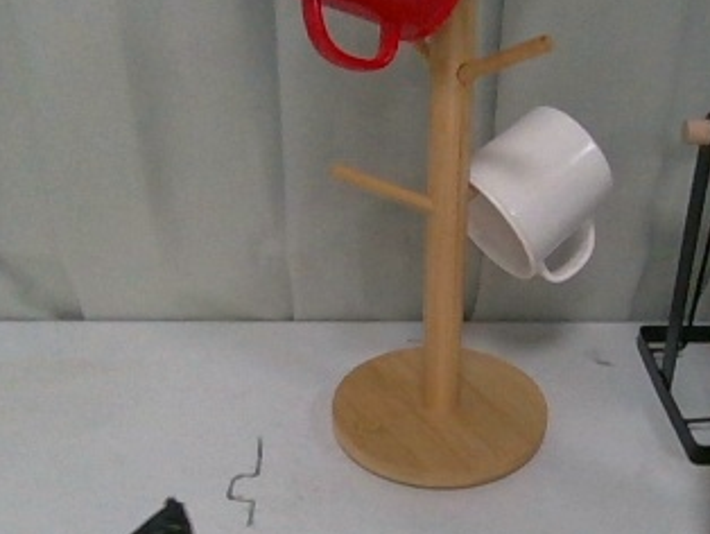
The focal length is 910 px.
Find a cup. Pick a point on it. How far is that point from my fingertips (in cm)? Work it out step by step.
Where the fingertips would meet: pixel (494, 516), depth: about 10.2 cm
Cup: pixel (539, 177), depth: about 46.3 cm
Forward = object depth - fingertip depth = 46.3 - 10.2 = 36.1 cm
Right of the fingertips: about 5.5 cm
Down from the fingertips: about -9.7 cm
Distance = sqrt(forward^2 + right^2 + down^2) = sqrt(36.1^2 + 5.5^2 + (-9.7)^2) = 37.8 cm
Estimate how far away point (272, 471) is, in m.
0.499
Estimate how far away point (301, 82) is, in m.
0.510
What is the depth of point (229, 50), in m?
0.508
